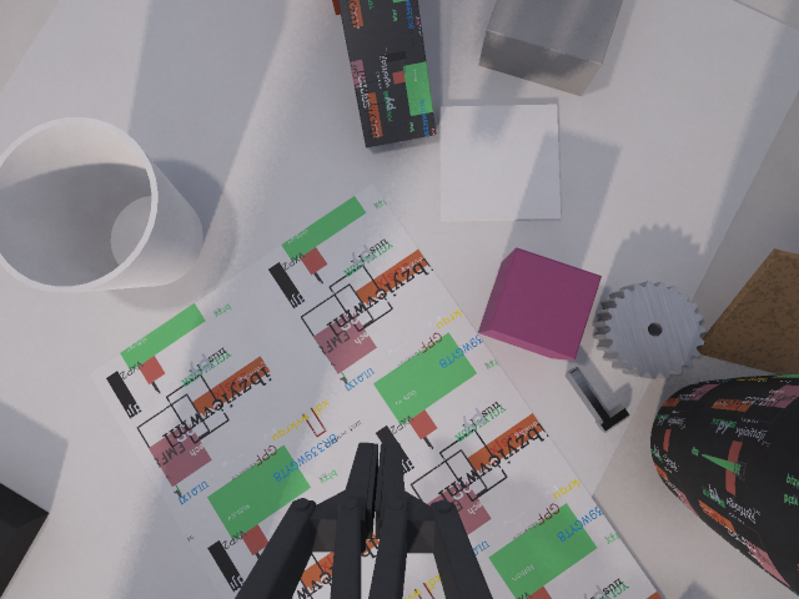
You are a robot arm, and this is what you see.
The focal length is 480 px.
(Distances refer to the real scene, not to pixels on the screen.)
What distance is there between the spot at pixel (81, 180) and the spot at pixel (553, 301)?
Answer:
About 26.3 cm
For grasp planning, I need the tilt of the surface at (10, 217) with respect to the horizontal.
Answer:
About 80 degrees
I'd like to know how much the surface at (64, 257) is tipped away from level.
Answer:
About 80 degrees
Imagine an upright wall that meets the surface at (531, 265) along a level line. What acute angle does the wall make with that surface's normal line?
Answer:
About 0 degrees
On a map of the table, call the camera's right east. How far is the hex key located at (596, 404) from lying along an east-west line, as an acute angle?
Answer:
About 57 degrees
